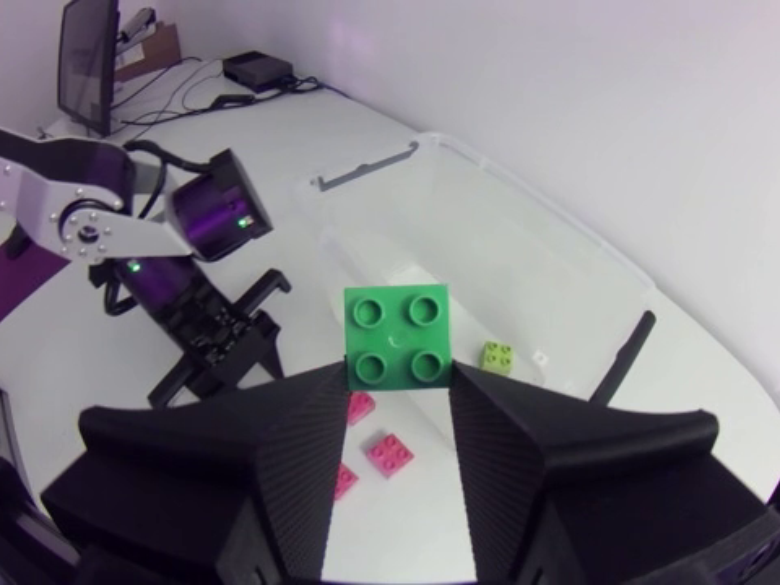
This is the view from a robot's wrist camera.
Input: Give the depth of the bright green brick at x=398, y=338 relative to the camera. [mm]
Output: 100 mm
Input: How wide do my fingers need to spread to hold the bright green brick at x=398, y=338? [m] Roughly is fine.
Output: 0.03 m
